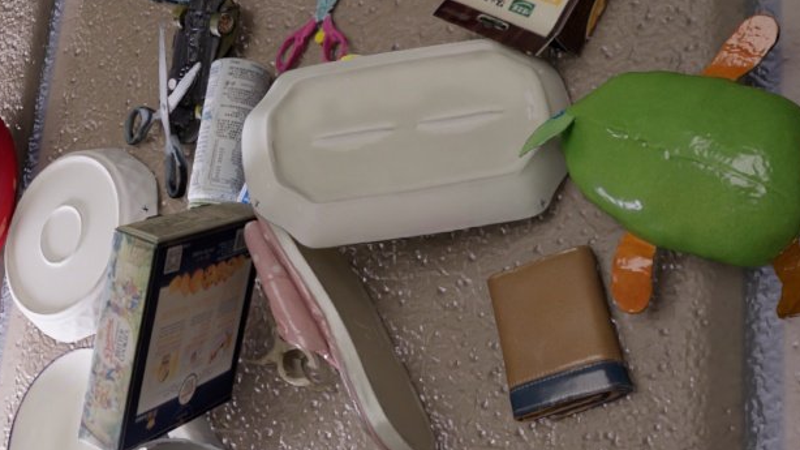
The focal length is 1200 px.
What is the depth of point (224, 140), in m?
1.099
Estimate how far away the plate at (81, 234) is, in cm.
123.1
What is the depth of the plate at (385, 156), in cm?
93.7
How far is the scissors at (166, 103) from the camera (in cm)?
117.7
